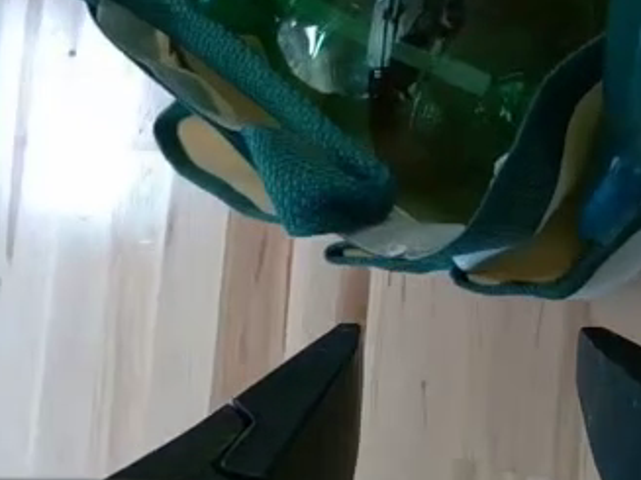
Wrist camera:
depth reading for pixel 300,467	71 mm
viewer distance to pixel 193,226	357 mm
less depth (pixel 385,179 vs pixel 559,471)	Pixel 385,179
pixel 369,296 or pixel 430,136 farther away	Pixel 369,296
